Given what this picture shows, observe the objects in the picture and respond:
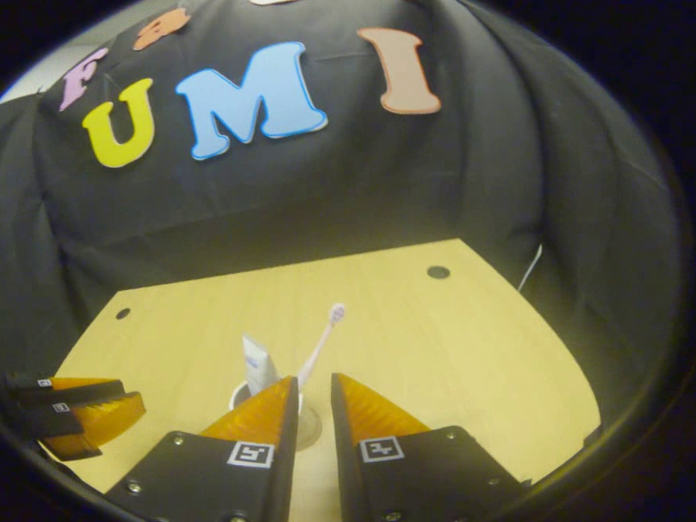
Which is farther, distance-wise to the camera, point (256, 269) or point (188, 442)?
point (256, 269)

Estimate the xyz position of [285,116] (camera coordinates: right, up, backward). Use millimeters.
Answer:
(-116, 368, -475)

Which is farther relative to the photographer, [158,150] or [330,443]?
[158,150]

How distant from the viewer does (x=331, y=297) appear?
0.52 m

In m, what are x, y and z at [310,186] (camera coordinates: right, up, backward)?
(-0.081, 0.201, -0.581)

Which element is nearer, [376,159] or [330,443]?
[330,443]

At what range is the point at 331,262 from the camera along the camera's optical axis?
0.67 metres

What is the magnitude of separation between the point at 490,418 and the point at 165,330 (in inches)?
25.09

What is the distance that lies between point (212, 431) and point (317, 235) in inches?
23.97

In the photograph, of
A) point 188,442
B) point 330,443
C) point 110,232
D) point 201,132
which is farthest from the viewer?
point 110,232

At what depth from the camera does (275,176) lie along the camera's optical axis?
0.56 metres

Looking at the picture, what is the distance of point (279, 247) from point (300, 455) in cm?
56.1

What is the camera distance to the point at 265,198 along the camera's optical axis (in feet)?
1.93

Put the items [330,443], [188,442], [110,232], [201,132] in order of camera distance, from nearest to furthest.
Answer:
[188,442]
[330,443]
[201,132]
[110,232]

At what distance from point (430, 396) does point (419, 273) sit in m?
0.33

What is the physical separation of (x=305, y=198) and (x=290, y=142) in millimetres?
157

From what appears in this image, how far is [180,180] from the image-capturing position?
0.55 m

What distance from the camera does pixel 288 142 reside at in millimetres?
514

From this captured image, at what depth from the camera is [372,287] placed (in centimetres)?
53.4

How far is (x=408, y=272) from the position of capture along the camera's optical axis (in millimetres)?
570

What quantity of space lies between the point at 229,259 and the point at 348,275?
0.35 m

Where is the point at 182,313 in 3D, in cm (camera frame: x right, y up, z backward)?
(-39.7, -13.7, -51.5)

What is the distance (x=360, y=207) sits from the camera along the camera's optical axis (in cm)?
62.5
